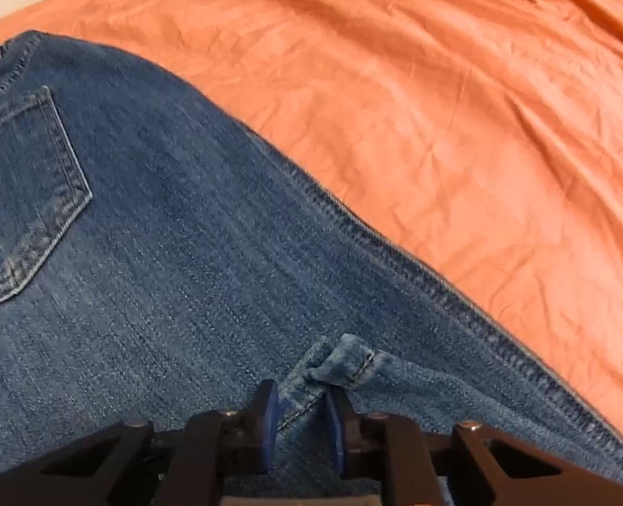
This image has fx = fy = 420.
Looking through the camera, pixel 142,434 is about 7.9 centimeters away.
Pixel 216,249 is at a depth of 18.1 centimeters.
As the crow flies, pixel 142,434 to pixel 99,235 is 12.6 centimeters.
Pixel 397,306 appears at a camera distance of 15.2 centimeters.
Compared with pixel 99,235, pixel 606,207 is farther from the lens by 4.3 centimeters.
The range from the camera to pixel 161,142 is 20.6 centimeters.
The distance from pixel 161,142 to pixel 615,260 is 26.1 centimeters.
